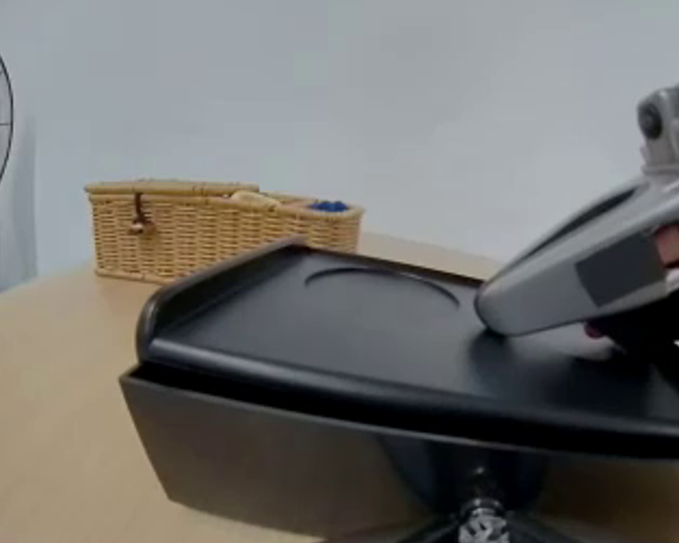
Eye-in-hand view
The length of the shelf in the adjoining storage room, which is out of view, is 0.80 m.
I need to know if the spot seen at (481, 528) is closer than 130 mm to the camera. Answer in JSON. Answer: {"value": true}
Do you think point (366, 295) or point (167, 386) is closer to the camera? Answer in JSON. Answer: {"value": "point (167, 386)"}
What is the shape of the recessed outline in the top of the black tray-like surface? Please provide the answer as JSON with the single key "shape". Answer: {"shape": "round"}
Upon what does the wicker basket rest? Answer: On the tabletop
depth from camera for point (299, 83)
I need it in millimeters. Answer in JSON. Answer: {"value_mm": 825}
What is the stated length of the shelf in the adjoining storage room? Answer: 0.80 m
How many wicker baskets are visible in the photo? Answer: There is one wicker basket visible.
